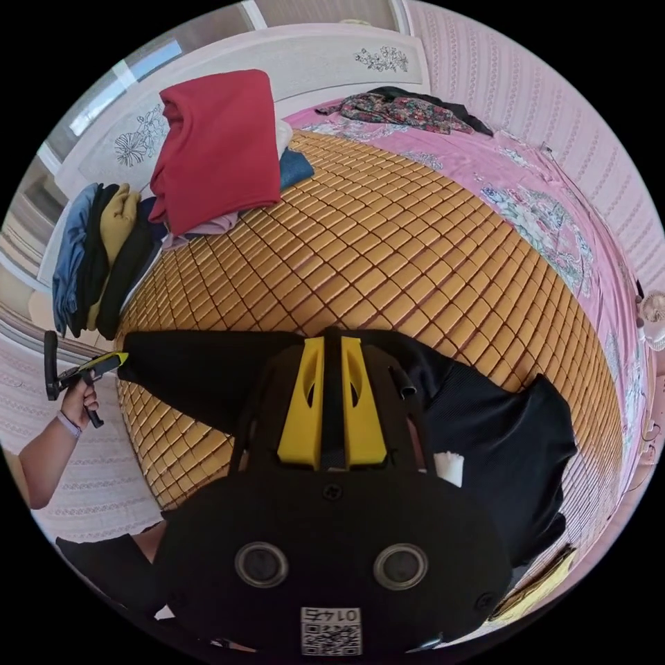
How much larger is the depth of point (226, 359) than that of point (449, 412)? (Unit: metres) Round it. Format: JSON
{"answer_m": 0.05}

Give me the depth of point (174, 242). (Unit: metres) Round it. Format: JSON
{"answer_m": 0.28}

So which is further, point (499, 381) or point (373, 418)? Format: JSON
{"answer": "point (499, 381)"}

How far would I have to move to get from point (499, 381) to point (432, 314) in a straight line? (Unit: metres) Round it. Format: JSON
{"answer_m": 0.10}

